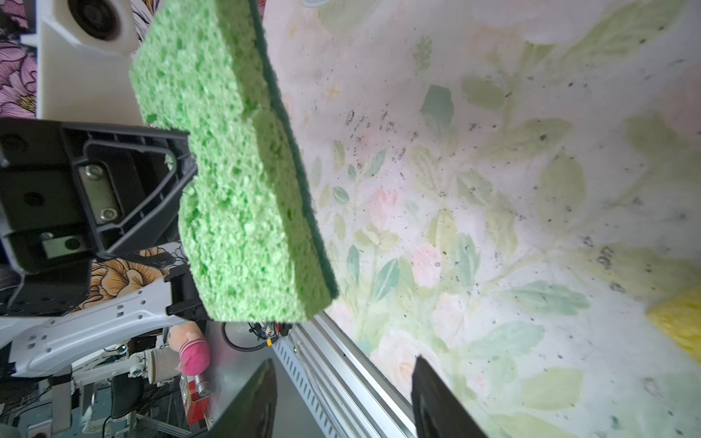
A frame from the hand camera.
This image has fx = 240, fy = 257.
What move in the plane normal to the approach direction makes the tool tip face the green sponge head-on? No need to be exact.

Move 5 centimeters to the left and 9 centimeters up.

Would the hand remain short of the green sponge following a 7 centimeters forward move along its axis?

no

